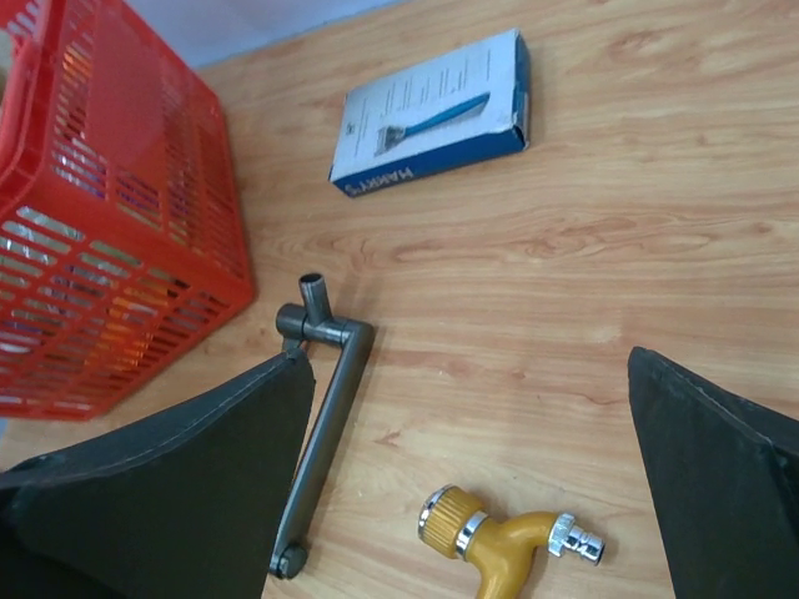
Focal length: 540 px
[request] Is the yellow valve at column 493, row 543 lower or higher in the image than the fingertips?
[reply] lower
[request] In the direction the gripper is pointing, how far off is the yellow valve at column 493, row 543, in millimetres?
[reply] 6 millimetres
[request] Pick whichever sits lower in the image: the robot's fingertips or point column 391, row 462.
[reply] point column 391, row 462
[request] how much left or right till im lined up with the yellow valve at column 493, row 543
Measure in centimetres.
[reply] right by 1.9 centimetres
